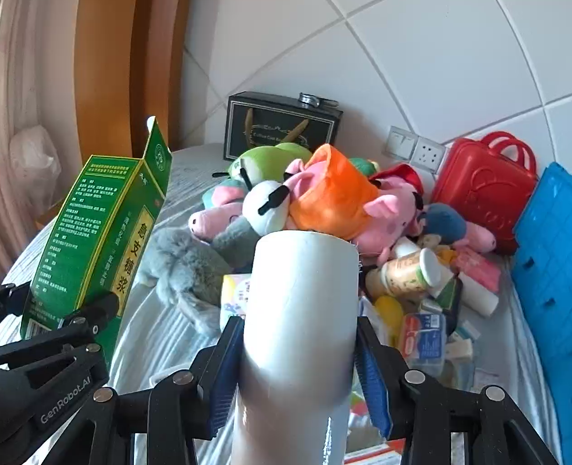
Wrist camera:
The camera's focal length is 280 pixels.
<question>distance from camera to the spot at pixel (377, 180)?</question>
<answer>Roughly 16in from the viewpoint.</answer>
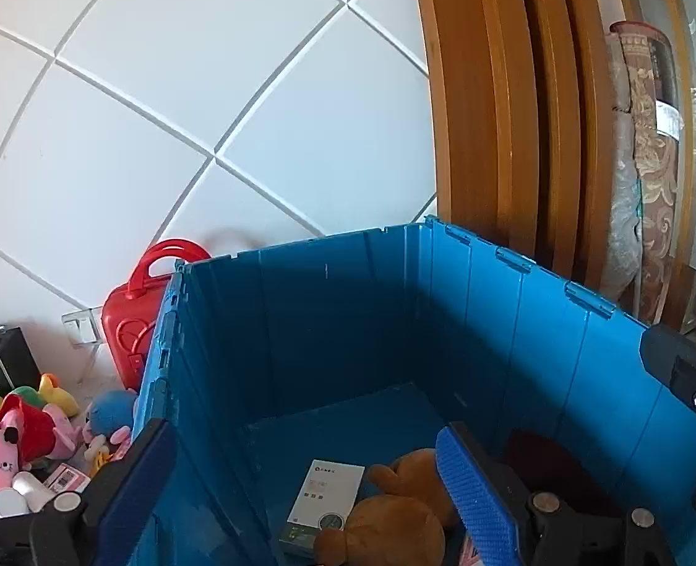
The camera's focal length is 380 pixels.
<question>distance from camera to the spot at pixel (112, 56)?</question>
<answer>Roughly 21in from the viewpoint.</answer>
